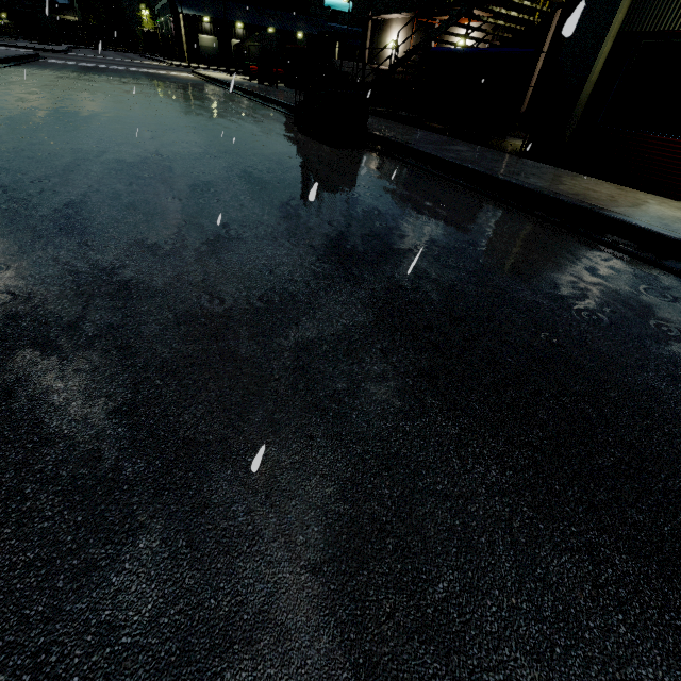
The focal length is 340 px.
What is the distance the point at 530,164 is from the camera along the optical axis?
26.3ft

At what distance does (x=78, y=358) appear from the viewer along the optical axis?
2047mm

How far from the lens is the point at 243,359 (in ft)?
7.17

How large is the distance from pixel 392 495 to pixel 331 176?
600 cm

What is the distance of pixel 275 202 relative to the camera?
4719 millimetres

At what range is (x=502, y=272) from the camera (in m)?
3.65

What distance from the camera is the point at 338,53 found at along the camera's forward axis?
66.9 metres

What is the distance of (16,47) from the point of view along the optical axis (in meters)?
36.5

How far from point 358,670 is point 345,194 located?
5481 millimetres

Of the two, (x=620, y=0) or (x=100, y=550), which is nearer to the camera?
(x=100, y=550)

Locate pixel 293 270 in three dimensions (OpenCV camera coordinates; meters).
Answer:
(-0.45, -0.66, 3.20)

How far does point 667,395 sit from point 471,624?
218 centimetres

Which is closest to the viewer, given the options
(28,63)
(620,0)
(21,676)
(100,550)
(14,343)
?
(21,676)

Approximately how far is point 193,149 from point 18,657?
776 centimetres

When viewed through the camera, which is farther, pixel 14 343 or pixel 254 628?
pixel 14 343

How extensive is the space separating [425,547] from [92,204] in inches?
189

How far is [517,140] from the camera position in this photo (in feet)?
43.4

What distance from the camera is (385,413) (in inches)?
76.9

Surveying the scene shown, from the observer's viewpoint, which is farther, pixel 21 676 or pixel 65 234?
pixel 65 234

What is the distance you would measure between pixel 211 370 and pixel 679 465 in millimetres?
2708

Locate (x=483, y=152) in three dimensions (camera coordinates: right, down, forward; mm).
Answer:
(3674, -4822, 8742)

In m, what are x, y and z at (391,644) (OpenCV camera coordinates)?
(0.17, 1.03, 1.16)

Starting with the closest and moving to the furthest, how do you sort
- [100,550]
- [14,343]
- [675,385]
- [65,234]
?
[100,550] < [14,343] < [675,385] < [65,234]
